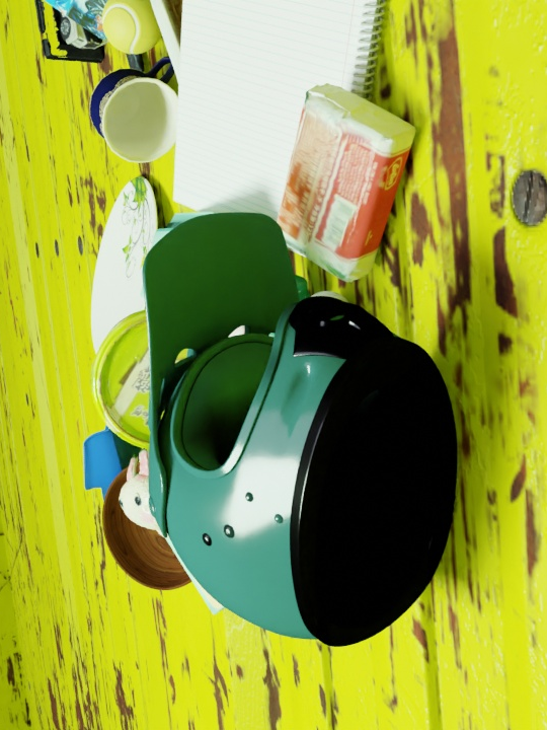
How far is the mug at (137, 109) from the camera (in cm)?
98.3
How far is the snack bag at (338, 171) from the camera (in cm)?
63.4
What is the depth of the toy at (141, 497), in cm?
92.7
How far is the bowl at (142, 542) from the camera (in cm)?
107.3
